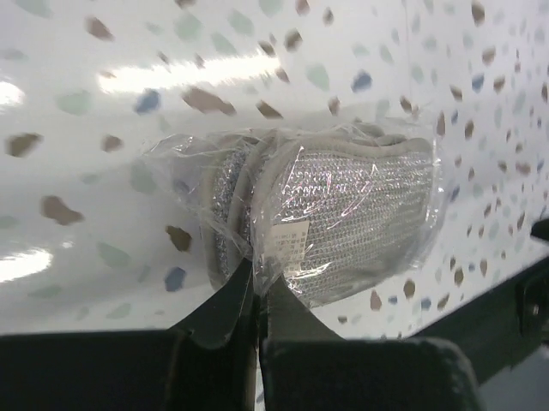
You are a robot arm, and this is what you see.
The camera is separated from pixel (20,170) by 16 cm.
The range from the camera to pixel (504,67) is 31 cm.
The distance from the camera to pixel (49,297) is 17 cm.
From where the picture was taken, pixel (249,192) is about 14 cm away.
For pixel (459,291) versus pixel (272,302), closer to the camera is pixel (272,302).
